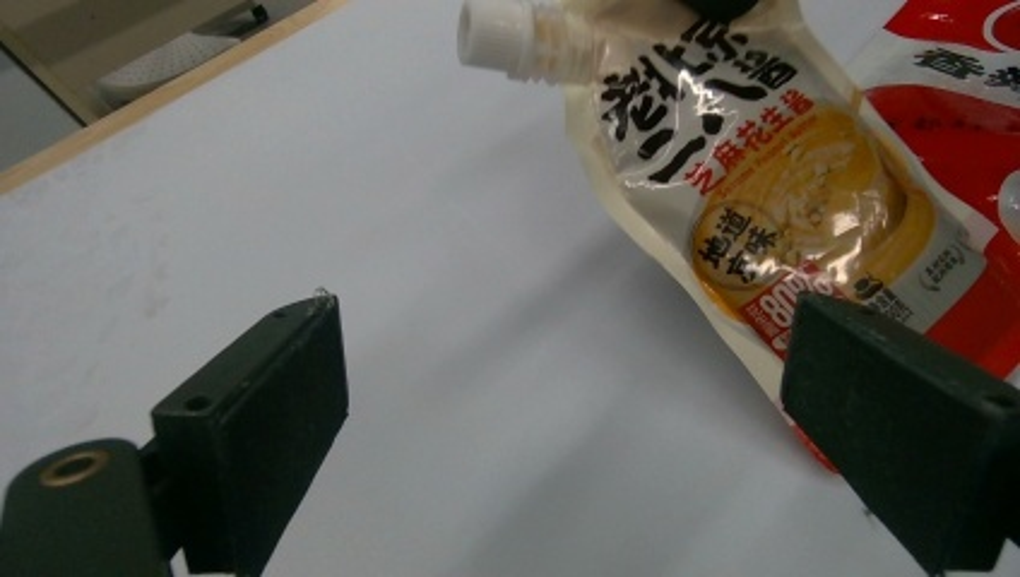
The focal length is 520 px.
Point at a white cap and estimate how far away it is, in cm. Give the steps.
Location: (496, 42)
Edges: (458, 39), (532, 39)
Apparent size = 532 - 458 = 74 px
Actual size ≈ 2.0 cm
Distance from the camera = focal length × actual size / apparent size = 520 × 2.0 / 74 = 14.1 cm
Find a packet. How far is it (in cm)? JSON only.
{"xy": [763, 191], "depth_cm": 14.1}
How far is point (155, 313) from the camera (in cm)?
23.6
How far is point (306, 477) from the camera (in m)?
0.083
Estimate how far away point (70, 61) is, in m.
1.078
